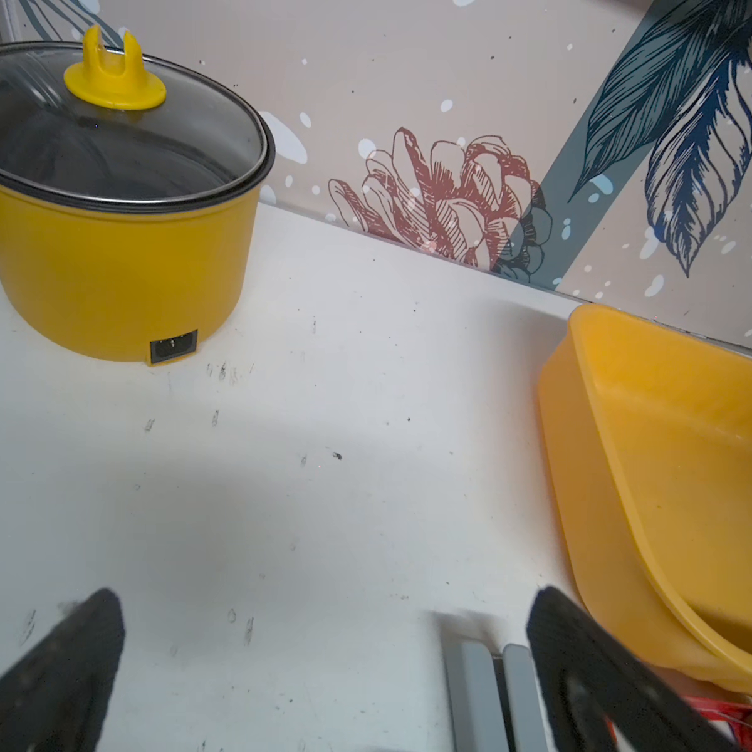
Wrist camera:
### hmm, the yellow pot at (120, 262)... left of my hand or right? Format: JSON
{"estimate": "left"}

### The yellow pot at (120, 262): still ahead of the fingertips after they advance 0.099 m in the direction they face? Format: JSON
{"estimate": true}

